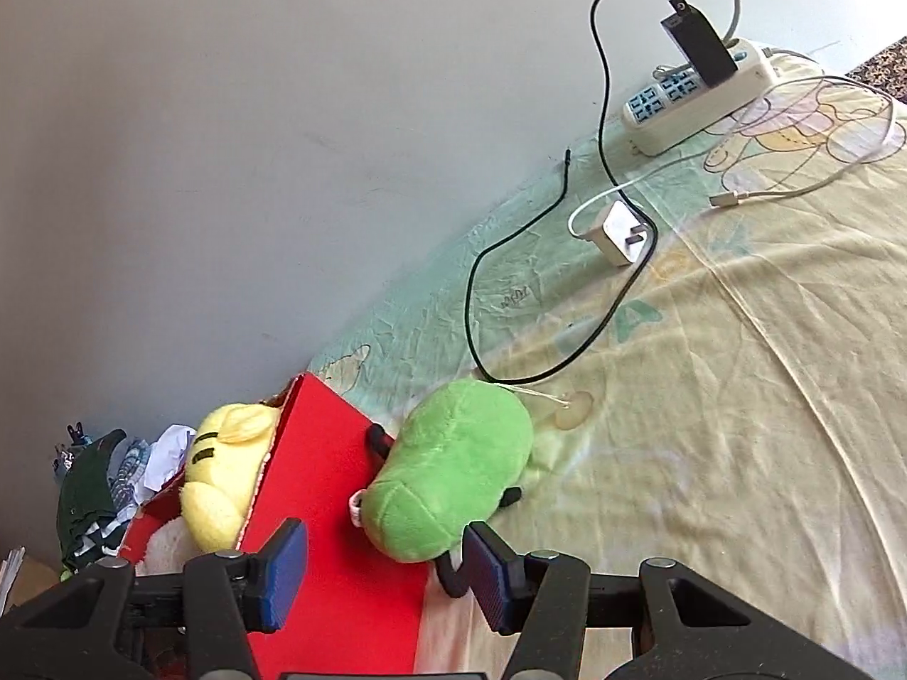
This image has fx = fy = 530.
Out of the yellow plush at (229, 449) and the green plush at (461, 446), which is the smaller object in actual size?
The yellow plush.
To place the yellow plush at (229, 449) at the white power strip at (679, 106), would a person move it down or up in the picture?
Up.
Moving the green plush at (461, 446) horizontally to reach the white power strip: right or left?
Right.
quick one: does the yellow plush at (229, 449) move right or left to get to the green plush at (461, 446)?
Right.
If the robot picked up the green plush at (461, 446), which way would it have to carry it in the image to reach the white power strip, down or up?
Up.
